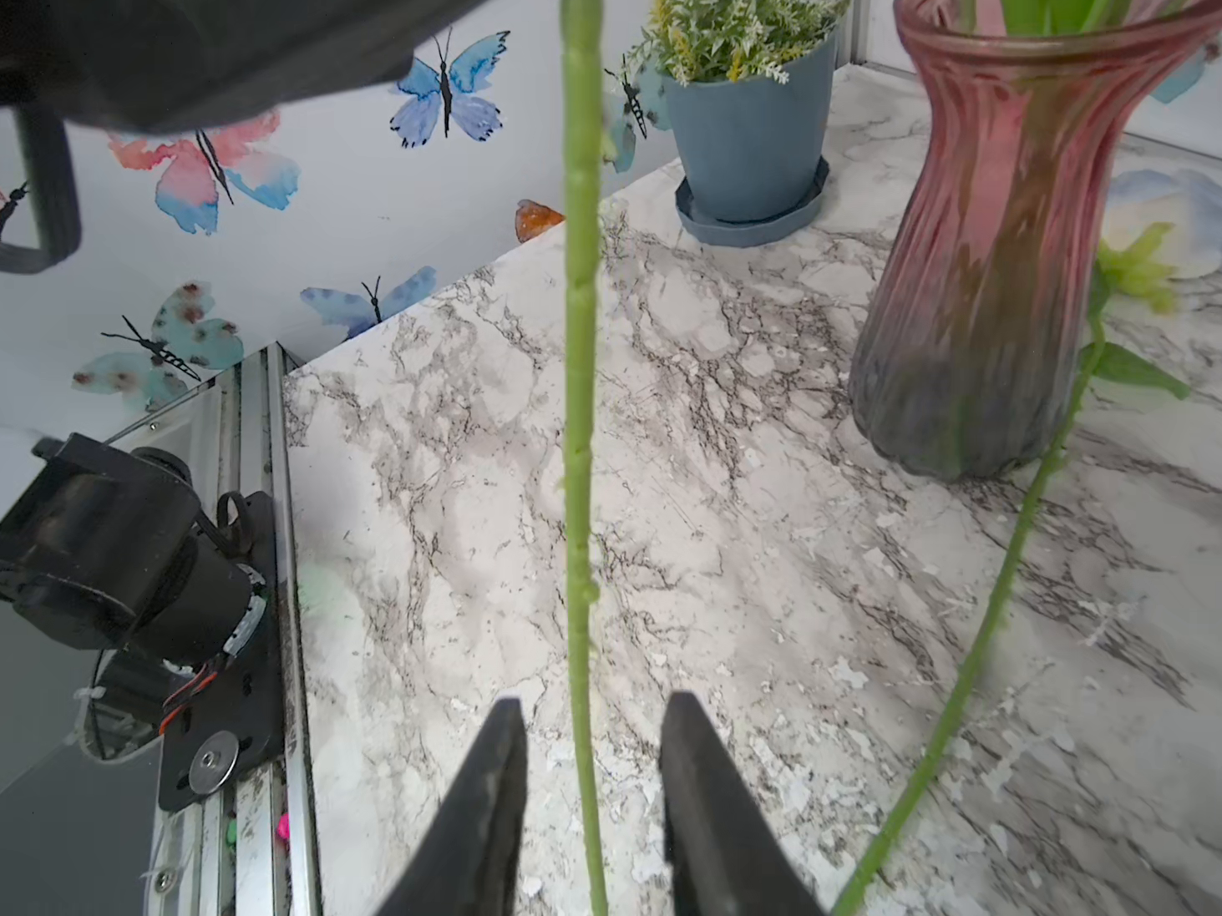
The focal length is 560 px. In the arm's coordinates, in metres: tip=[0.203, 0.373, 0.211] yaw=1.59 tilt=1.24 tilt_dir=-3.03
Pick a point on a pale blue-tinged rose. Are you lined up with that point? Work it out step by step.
Pale blue-tinged rose: pixel (1169, 217)
Spot straight below the gripper: (703, 887)
Gap right in the picture ~ 0.308 m
Gap up in the picture ~ 0.267 m
Picture right, in the arm's axes = (cos(yaw), sin(yaw)) = (cos(1.59), sin(1.59)) = (-0.019, 1.000)
Picture up, in the arm's axes = (-sin(yaw), cos(yaw)) = (-1.000, -0.019)
Move = gap right * picture right + gap up * picture up = 0.308 * (-0.019, 1.000) + 0.267 * (-1.000, -0.019) = (-0.273, 0.303) m
Goal = tip + move = (0.203, 0.373) + (-0.273, 0.303) = (-0.070, 0.676) m
Length of the move = sqrt((-0.273)**2 + 0.303**2) = 0.408 m
Lined up (within 0.02 m)? 0.408 >= 0.02, so no
